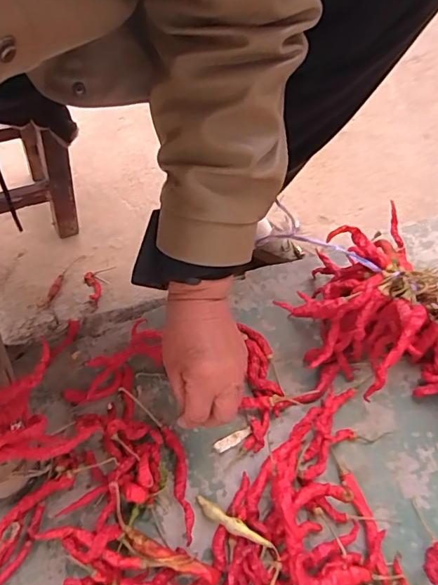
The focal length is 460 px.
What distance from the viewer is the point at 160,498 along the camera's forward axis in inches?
15.79

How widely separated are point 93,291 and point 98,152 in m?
0.323

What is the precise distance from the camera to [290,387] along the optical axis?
48.1 centimetres

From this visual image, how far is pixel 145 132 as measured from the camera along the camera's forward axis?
0.834 metres

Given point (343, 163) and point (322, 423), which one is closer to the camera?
point (322, 423)

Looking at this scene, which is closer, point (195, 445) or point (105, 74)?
point (105, 74)

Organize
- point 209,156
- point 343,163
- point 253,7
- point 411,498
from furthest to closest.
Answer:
point 343,163
point 411,498
point 209,156
point 253,7

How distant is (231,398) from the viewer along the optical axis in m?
0.366

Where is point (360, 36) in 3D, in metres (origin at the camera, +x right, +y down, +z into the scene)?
(0.101, -0.186, 0.356)

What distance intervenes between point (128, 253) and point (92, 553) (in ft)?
1.410

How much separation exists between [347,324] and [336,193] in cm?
42.5

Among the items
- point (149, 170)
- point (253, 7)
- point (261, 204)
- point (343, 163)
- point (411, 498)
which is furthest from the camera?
point (343, 163)

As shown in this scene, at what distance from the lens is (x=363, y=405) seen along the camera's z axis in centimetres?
47.7

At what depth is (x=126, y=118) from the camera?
0.863m

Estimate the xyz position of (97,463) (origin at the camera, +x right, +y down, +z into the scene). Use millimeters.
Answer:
(-115, 160, 410)

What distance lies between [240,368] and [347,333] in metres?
0.141

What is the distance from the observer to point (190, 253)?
0.359 metres

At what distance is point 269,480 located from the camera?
0.411m

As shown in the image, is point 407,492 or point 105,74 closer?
point 105,74

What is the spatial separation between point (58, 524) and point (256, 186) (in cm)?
33.1

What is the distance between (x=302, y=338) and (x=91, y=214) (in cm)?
42.9

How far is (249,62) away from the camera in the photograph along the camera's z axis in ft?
0.977

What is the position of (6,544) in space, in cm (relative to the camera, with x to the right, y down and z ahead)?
(-17.8, 21.2, 35.6)
